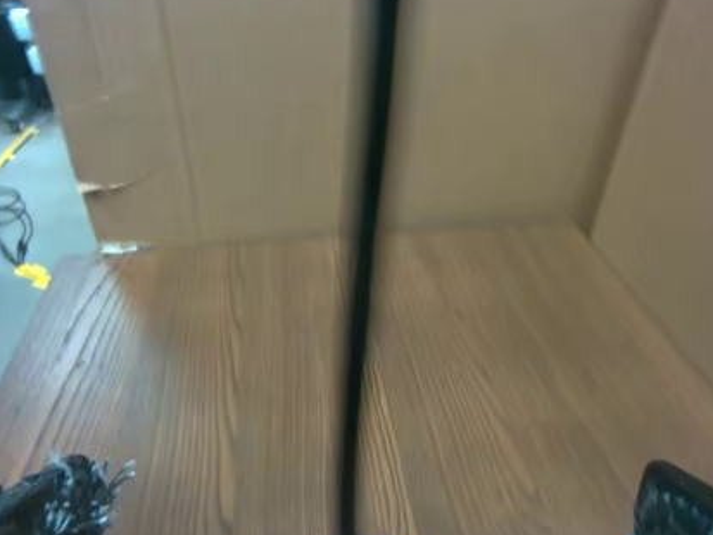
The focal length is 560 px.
Operator: How much larger is the depth of the spot at pixel column 166, row 135 than that of the spot at pixel column 347, row 425, in m? No need to be exact.
Robot: Around 0.19 meters deeper.
Operator: How much larger is the depth of the spot at pixel column 213, row 302 than that of the spot at pixel column 701, row 290, in m? No need to be exact.
Robot: Around 0.11 meters deeper.
Operator: How much larger is the depth of the spot at pixel column 599, row 171 than that of the spot at pixel column 422, row 456, in m? No need to be exact.
Robot: Around 0.30 meters deeper.
Operator: Find the distance between the spot at pixel column 94, row 2 and the camera. I need it in m. No need to be exact.
Robot: 0.67 meters from the camera.
